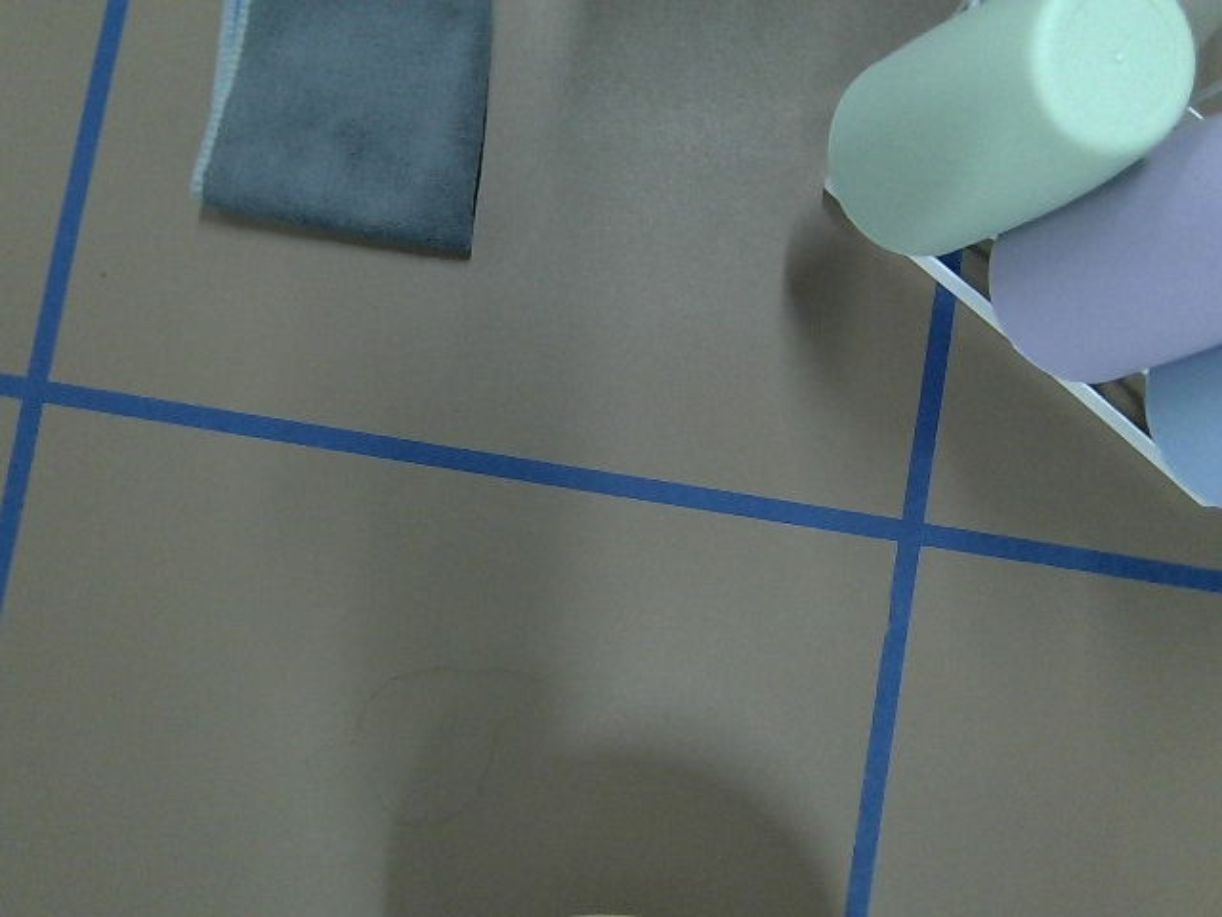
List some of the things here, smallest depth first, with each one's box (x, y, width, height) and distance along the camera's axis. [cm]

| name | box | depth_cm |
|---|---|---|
| green cup | [829, 0, 366, 256] | 25.5 |
| purple cup | [989, 117, 233, 265] | 27.7 |
| white dish rack | [825, 0, 397, 506] | 38.5 |
| gray cloth | [193, 0, 298, 254] | 39.3 |

